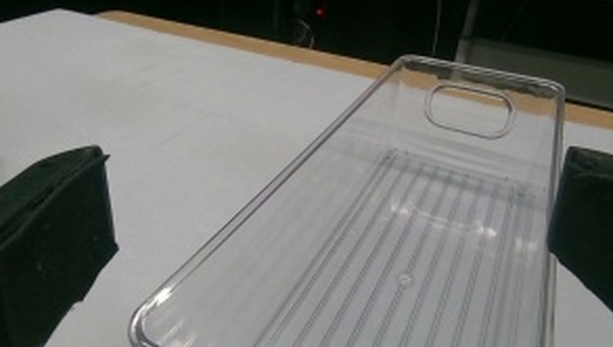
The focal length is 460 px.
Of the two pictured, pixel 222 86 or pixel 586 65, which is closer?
pixel 222 86

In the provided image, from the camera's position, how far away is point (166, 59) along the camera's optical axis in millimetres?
490

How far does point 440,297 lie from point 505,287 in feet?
0.12

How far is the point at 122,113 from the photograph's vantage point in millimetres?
375

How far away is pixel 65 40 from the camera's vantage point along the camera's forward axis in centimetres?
52.7

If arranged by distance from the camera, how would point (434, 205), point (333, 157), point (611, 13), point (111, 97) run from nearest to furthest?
1. point (333, 157)
2. point (434, 205)
3. point (111, 97)
4. point (611, 13)

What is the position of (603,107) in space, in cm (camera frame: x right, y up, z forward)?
(101.5, 22.7, 157.1)

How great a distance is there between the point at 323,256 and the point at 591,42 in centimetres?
167.8

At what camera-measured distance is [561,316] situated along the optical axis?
0.23 metres

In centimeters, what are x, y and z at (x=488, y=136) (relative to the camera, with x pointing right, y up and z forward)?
(12.0, 2.4, 30.2)

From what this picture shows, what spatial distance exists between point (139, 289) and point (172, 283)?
0.312ft

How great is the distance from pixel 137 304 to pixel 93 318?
20mm

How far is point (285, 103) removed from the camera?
0.41 metres

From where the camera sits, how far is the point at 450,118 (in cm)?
30.6

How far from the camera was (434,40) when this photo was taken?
5.704 ft

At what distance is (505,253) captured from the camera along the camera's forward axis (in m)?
0.26

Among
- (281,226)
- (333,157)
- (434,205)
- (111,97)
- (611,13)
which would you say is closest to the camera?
(281,226)

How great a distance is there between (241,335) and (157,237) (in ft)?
0.29

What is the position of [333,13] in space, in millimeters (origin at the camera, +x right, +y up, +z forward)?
(124, 733, 2053)

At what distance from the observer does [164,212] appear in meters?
0.27

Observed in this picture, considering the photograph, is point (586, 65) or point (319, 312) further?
point (586, 65)

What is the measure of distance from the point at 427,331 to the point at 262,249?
3.38 inches
